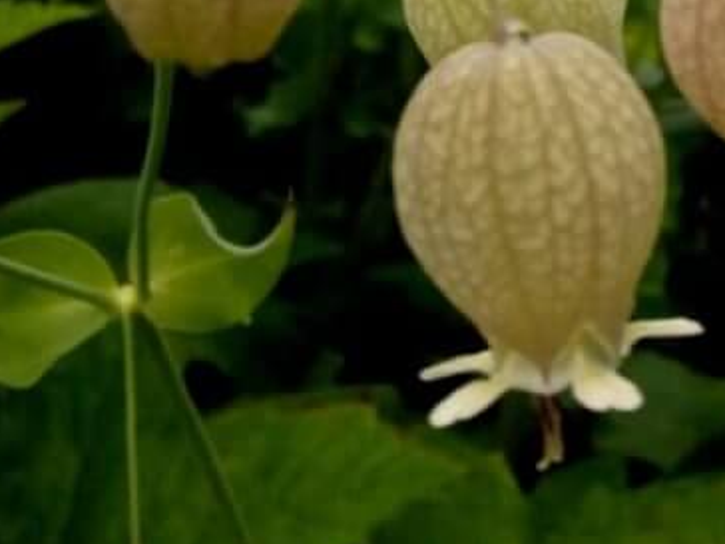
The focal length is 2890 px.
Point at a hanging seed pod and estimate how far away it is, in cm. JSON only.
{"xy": [536, 214], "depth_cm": 16.8}
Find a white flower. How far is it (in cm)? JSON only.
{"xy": [552, 379], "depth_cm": 17.2}
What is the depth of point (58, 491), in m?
0.250
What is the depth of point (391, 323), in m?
0.312
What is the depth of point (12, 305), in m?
0.214
